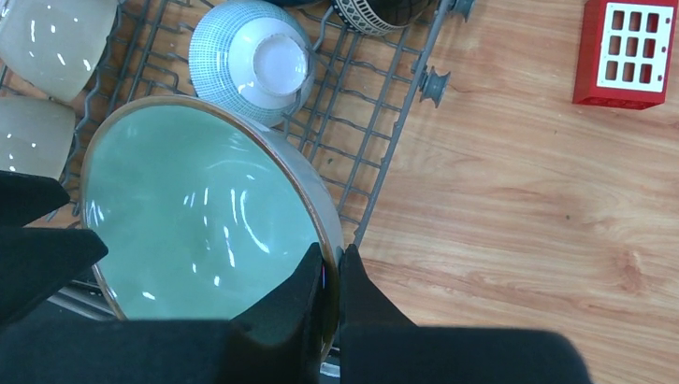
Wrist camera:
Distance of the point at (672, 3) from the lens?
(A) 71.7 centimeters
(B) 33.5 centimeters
(B) 33.5 centimeters
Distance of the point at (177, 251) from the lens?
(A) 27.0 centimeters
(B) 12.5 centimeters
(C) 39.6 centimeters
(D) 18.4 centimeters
(D) 18.4 centimeters
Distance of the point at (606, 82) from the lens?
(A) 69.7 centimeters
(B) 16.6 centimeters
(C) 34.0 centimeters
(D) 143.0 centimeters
(C) 34.0 centimeters
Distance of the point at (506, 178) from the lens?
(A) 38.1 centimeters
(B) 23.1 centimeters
(A) 38.1 centimeters
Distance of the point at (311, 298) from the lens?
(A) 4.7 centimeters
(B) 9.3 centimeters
(B) 9.3 centimeters
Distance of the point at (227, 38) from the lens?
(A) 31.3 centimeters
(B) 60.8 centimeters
(A) 31.3 centimeters
